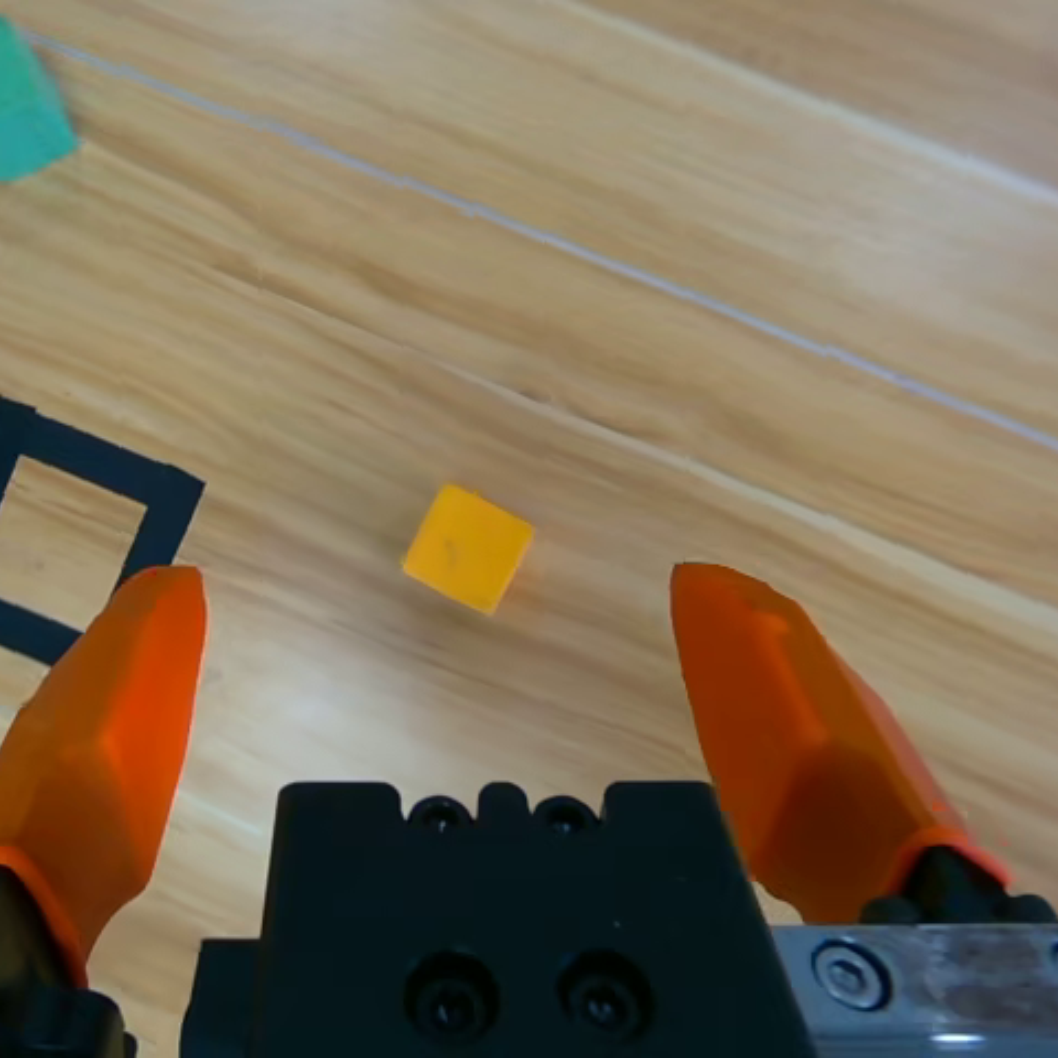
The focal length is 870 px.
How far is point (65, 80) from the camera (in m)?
0.382
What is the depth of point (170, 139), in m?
0.380
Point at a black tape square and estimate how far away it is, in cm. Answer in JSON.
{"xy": [14, 435], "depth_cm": 38.2}
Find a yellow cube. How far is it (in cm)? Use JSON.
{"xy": [470, 545], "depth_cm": 33.6}
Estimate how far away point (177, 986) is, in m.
0.377
